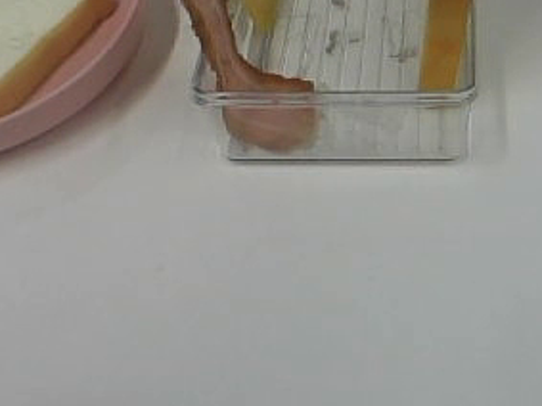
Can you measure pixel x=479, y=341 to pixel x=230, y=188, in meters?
0.148m
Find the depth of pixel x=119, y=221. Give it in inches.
18.4in
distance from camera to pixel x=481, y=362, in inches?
15.1in
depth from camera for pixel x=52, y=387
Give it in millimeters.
410mm
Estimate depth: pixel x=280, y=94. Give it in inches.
17.6in
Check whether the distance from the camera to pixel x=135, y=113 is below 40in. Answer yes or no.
yes
